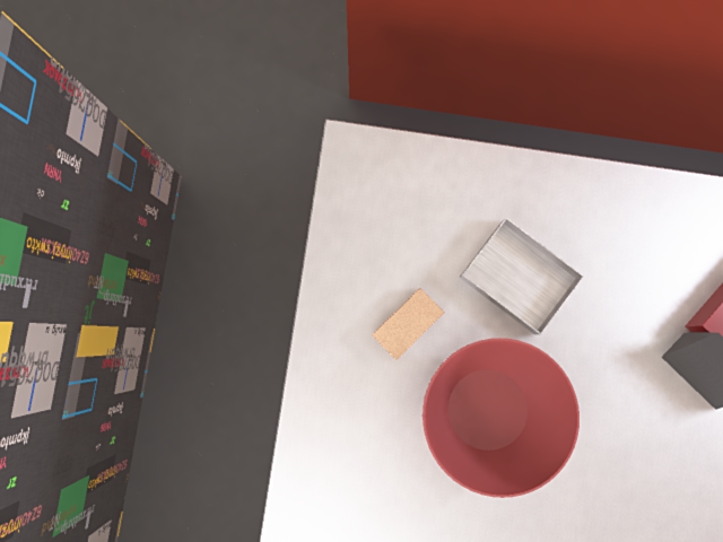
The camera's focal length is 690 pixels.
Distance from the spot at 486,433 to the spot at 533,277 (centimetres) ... 22 cm
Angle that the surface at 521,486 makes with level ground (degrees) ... 79°
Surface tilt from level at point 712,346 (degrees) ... 63°
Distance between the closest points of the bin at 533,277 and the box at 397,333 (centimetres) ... 5 cm
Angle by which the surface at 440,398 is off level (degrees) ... 54°
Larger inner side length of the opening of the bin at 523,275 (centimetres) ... 12 cm
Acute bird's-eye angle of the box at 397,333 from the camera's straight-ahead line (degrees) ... 42°
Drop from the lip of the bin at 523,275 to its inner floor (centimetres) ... 3 cm
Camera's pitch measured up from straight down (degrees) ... 6°
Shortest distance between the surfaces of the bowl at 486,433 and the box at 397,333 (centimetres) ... 5 cm
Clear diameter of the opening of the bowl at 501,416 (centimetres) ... 18 cm
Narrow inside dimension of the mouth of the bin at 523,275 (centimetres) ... 9 cm
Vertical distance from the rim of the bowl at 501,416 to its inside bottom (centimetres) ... 8 cm
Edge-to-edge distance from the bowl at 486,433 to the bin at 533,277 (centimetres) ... 4 cm
